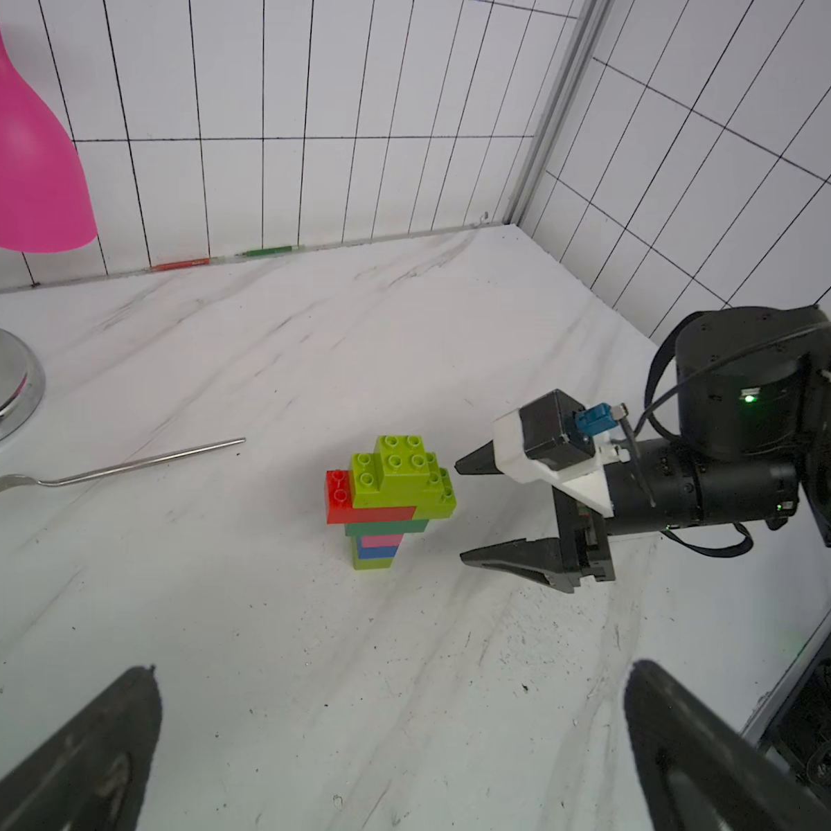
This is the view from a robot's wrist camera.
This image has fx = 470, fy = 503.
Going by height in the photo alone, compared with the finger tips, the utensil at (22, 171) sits higher.
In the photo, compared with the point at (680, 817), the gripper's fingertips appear higher.
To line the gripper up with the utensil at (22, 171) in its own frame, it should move 0.26 meters to the left and 0.09 meters up.
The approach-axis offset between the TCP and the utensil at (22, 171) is 0.32 meters.
